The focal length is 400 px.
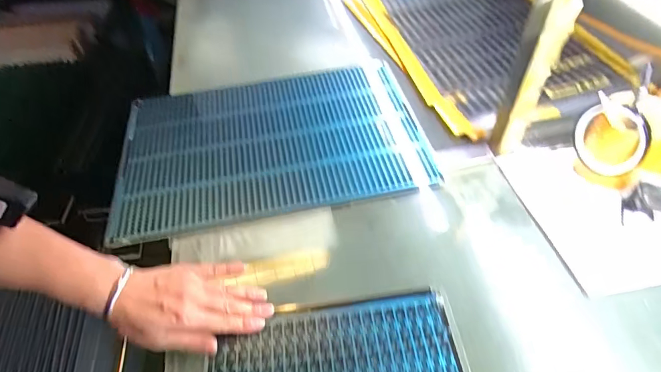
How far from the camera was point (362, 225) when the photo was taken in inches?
21.33

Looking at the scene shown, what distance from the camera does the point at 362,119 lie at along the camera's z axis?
0.680 meters

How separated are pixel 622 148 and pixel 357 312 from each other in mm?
381

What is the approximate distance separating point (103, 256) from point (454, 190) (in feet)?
1.457

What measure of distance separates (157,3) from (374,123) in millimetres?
1987

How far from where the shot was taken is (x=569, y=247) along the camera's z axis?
1.621 ft

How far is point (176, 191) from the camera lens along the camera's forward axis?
0.599 metres

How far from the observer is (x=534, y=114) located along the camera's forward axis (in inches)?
25.29

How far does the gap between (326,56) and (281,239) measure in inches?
49.69

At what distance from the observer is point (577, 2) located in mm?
423

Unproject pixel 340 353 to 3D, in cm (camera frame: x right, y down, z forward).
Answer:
(1.1, 17.6, 42.3)

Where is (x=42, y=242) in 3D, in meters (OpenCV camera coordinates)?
(-0.277, 0.054, 0.387)

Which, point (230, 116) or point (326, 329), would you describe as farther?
point (230, 116)

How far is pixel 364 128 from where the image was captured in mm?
668

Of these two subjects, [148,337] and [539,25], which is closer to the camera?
[148,337]

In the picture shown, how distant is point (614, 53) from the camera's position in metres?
0.725

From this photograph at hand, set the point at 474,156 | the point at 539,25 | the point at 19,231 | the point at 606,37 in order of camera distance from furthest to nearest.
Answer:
the point at 606,37, the point at 474,156, the point at 539,25, the point at 19,231

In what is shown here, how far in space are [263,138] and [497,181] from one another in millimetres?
370

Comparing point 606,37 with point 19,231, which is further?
point 606,37

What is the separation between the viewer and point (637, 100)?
1.678 feet

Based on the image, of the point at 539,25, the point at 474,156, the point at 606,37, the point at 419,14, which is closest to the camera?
the point at 539,25

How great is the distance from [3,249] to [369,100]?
1.839 feet

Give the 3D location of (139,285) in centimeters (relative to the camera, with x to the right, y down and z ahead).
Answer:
(-20.0, 10.4, 42.2)
